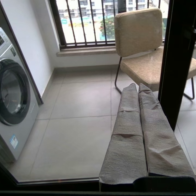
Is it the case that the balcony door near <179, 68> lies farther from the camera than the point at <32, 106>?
no

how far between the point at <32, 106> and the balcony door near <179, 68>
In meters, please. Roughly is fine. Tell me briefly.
The point at <32, 106> and the balcony door near <179, 68> are 1.48 m apart.

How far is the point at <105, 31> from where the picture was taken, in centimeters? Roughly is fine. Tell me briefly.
In camera coordinates, the point at <105, 31> has a depth of 229 cm.

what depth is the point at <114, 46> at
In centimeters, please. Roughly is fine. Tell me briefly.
The point at <114, 46> lies at roughly 234 cm from the camera.

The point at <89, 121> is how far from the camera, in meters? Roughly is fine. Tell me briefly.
In camera coordinates, the point at <89, 121> has a depth of 1.72 m.

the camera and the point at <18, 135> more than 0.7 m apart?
yes

